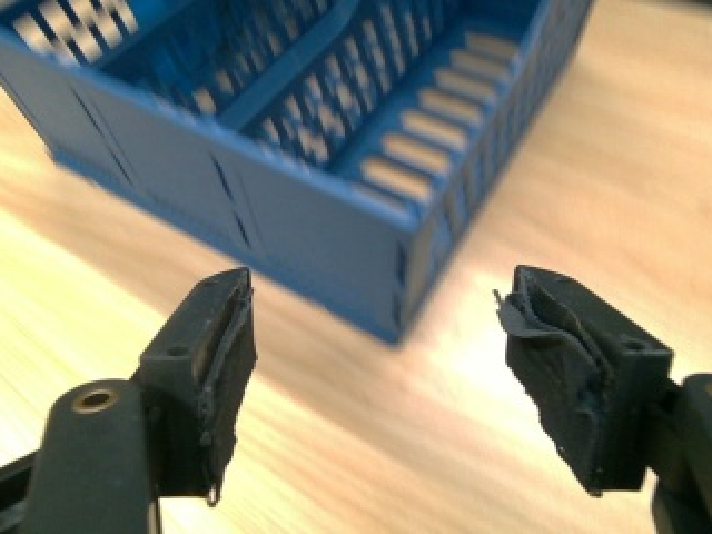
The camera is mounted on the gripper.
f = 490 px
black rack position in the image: no black rack in view
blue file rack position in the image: (x=317, y=145)
